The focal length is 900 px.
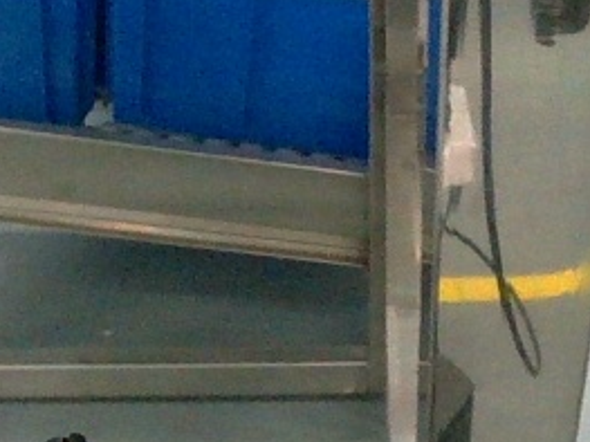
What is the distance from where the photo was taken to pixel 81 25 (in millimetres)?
871

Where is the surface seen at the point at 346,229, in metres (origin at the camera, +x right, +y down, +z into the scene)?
(0.052, 0.010, 0.894)

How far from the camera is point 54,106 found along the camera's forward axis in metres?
0.905

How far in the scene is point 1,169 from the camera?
0.885m

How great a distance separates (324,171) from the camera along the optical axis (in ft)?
2.827

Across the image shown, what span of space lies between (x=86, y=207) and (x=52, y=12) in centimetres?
18.6

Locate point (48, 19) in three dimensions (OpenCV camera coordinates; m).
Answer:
(-0.227, -0.186, 0.861)

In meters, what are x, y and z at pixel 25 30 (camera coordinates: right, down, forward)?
(-0.249, -0.177, 0.868)

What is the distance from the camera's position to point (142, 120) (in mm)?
915

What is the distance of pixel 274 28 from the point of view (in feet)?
2.823

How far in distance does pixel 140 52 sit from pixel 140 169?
0.111m

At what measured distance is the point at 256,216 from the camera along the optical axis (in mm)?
894

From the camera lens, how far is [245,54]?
34.47 inches

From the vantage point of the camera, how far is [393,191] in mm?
736
